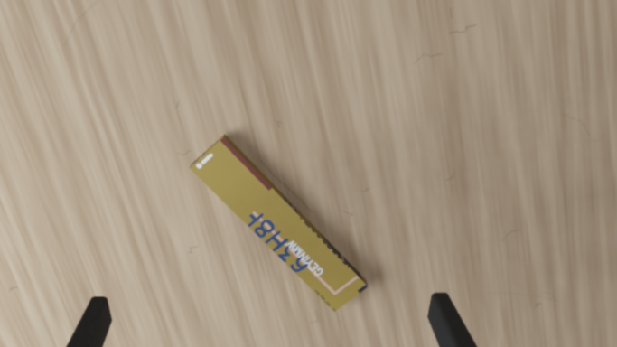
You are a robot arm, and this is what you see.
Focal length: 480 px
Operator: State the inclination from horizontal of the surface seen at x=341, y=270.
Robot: around 0°
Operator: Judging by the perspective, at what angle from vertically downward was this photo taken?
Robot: around 21°
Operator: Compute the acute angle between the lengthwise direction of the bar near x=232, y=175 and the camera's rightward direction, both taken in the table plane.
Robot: around 49°
